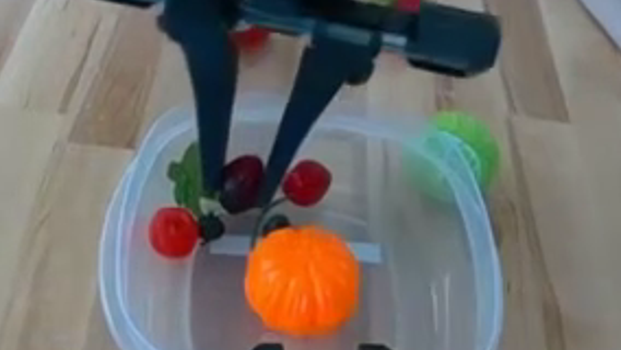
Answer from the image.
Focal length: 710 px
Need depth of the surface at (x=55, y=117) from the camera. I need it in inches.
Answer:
The depth is 15.7 in.
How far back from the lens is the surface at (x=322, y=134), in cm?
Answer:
Depth: 41.4 cm.
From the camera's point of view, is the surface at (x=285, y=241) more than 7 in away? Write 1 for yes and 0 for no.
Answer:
1
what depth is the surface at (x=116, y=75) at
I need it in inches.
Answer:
16.9 in, roughly.
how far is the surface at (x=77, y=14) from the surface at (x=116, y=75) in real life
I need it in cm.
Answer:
6.5 cm or so.
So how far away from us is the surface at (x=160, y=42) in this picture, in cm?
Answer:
It's about 45.7 cm away.
